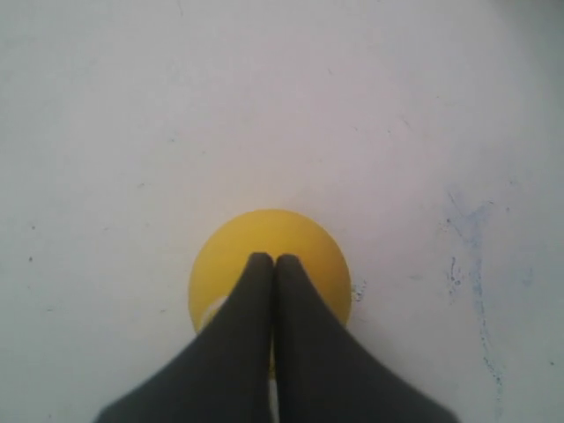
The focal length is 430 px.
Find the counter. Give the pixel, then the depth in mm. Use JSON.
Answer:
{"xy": [132, 106], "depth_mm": 205}

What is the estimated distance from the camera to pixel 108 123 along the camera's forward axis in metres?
0.203

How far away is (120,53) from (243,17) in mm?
62

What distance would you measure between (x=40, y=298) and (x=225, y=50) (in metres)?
0.140

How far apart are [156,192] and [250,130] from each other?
2.08 inches

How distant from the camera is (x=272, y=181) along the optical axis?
20.7 centimetres

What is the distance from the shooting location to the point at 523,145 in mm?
219

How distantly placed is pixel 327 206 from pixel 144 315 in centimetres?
9.7

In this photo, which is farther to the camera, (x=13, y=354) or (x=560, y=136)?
(x=560, y=136)

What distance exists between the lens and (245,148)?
207mm

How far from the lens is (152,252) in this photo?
0.198 metres

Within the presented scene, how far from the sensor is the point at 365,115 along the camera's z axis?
0.706ft

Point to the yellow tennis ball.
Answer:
(263, 232)

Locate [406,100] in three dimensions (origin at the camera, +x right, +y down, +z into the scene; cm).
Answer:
(6.3, -4.7, 21.8)

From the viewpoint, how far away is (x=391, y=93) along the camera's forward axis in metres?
0.218

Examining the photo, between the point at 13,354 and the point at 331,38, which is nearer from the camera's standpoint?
the point at 13,354

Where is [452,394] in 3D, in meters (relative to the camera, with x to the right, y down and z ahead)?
(0.079, 0.092, 0.203)

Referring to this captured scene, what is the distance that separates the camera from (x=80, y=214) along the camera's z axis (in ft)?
0.646
